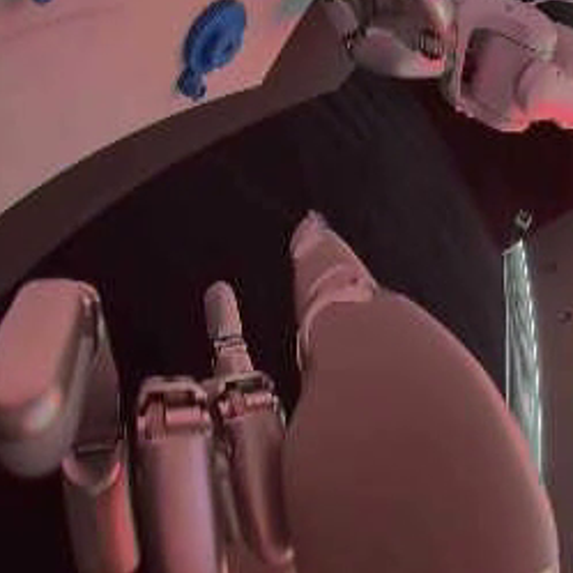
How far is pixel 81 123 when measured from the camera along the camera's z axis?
0.188m

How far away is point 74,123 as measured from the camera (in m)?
0.183

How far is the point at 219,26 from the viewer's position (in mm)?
223

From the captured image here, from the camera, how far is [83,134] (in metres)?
0.199

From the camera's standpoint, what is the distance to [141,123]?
25.3cm

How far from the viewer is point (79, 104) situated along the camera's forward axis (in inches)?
6.89

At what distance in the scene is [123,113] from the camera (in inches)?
8.77

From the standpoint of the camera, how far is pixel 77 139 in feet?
0.639
